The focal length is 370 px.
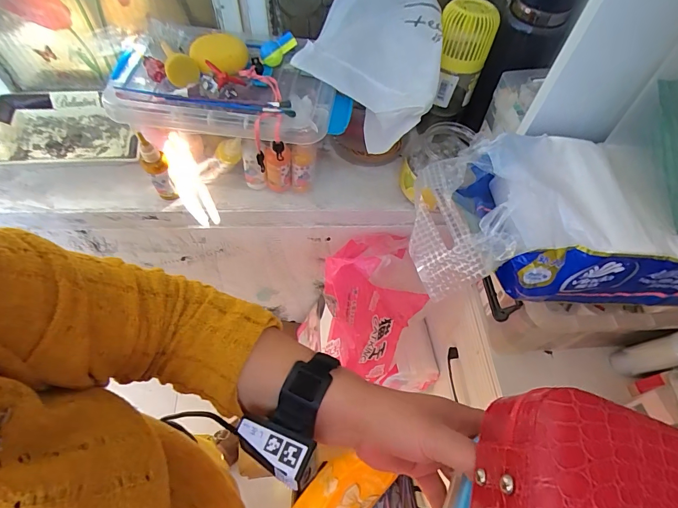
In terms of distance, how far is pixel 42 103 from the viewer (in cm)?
65.1

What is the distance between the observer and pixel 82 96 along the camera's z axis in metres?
0.647

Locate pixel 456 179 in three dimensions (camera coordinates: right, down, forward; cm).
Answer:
(11.5, -7.2, 36.4)

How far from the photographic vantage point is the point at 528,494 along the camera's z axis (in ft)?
0.609

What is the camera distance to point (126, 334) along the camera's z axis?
0.283 metres

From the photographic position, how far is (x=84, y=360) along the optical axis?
0.810ft

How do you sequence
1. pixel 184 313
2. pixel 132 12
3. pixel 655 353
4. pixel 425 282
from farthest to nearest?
pixel 132 12, pixel 655 353, pixel 425 282, pixel 184 313

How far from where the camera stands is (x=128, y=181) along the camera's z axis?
0.586m

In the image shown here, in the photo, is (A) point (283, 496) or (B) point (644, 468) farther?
(A) point (283, 496)

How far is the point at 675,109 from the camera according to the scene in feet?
1.155

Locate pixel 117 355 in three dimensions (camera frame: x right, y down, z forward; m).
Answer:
(-0.167, 0.077, 0.281)

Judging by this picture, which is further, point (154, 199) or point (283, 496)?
point (283, 496)

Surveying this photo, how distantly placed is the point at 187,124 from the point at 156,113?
0.044m

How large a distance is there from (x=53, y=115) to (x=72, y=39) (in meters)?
0.149

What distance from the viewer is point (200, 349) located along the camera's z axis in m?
0.316

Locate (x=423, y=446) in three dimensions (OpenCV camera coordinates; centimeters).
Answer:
(6.1, 14.0, 27.0)

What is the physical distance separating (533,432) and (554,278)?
18.1 cm

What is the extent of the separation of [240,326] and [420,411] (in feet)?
0.545

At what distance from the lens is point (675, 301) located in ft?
1.291

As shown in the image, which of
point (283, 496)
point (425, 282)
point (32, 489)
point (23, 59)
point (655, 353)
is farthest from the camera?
point (283, 496)

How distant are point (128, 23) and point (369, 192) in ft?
1.391

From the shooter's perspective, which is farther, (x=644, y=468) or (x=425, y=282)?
(x=425, y=282)

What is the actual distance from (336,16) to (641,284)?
0.666 meters
